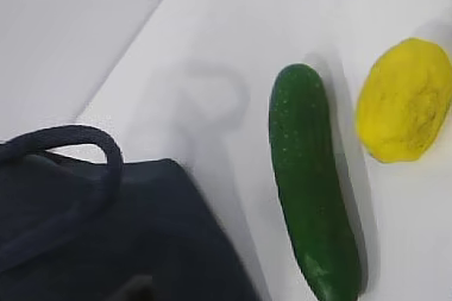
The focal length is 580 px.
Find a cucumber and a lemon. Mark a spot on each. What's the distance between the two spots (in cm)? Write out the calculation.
Cucumber: at (311, 180), depth ≈ 35.9 cm
Lemon: at (406, 100), depth ≈ 30.2 cm
Gap across the image ≈ 6.3 cm
Depth gap = 35.9 - 30.2 = 5.7 cm
Straight-line distance = √(gap across the image² + depth gap²) = √(6.3² + 5.7²) = 8.5 cm
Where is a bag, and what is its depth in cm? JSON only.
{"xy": [80, 248], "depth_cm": 35.7}
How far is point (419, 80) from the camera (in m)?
0.301
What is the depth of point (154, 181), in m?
0.474
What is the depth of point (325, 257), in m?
0.342
